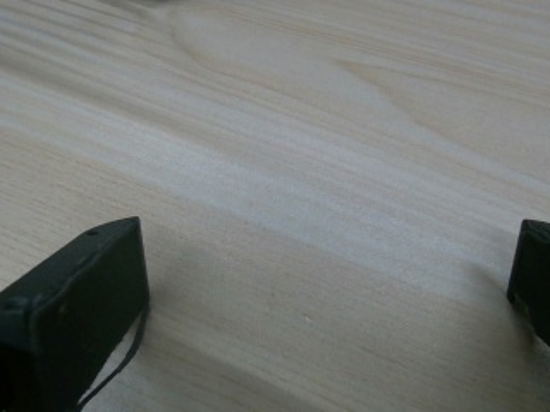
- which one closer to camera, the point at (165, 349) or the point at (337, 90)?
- the point at (165, 349)
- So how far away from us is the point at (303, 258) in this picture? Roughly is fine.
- around 0.10 meters
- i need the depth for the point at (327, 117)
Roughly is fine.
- around 0.13 meters
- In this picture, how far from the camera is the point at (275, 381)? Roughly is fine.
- around 0.09 meters
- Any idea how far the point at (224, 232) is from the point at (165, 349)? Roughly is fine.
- around 0.03 meters
